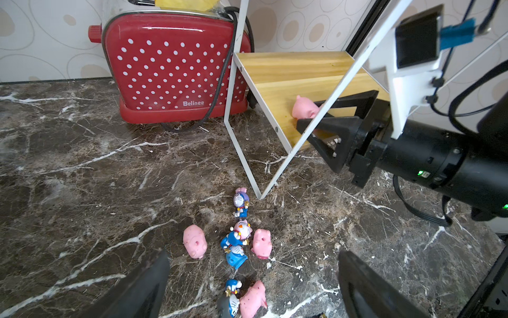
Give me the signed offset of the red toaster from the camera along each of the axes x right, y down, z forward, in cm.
(-13.4, -16.2, 28.0)

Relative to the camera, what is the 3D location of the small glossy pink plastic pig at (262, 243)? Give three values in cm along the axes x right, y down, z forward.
(1.6, 12.9, 29.0)

